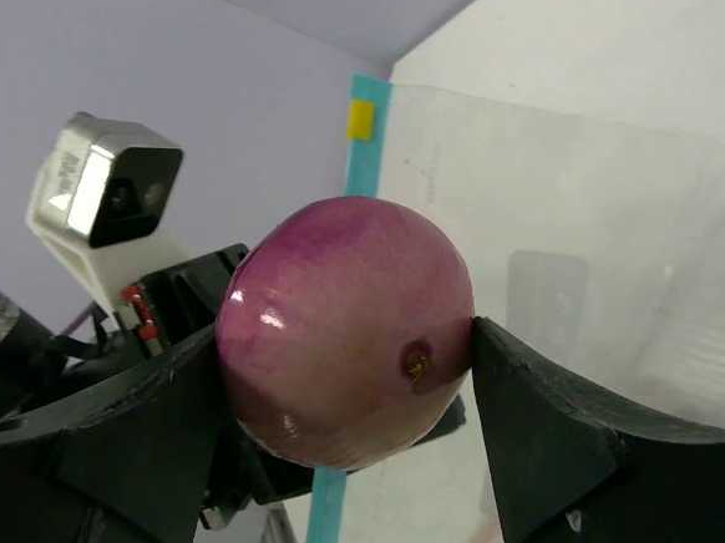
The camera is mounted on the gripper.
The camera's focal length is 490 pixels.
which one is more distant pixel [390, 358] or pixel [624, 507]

pixel [390, 358]

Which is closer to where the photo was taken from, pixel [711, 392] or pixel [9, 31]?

pixel [711, 392]

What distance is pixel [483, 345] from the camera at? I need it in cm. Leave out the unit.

13.1

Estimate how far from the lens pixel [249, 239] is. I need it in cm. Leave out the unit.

74.9

